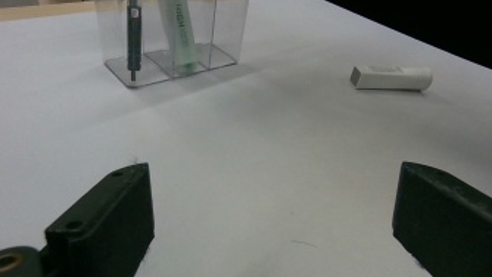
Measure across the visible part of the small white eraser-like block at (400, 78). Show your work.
Real size ~ 9.3 cm
Edge pixels: (351, 77), (432, 79)
Size in pixels = sqrt((432 - 351)**2 + (79 - 77)**2) = 81 px
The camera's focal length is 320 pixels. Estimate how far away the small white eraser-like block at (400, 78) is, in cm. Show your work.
Depth = focal length * real size / size in pixels = 320 * 9.3 / 81 = 36.7 cm
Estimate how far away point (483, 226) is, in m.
0.070
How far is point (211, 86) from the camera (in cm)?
30.6
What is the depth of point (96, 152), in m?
0.214
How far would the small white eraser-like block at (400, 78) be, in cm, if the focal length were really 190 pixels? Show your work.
Depth = focal length * real size / size in pixels = 190 * 9.3 / 81 = 21.8 cm
